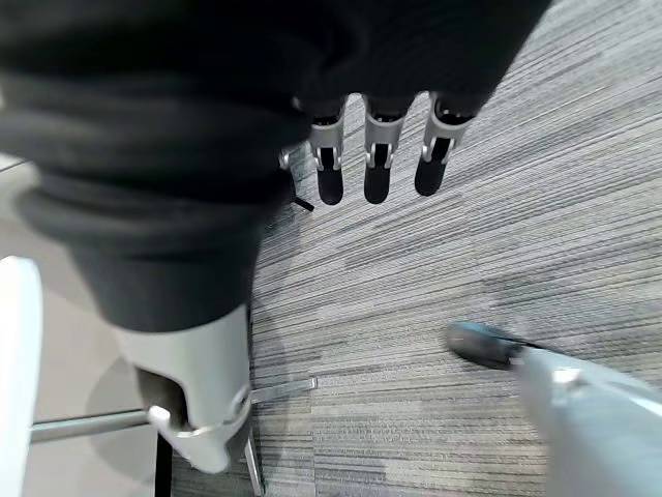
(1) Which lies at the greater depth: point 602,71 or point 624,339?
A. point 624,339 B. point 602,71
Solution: B
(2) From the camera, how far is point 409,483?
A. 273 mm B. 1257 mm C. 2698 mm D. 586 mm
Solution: D
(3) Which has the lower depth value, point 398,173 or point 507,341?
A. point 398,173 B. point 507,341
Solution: B
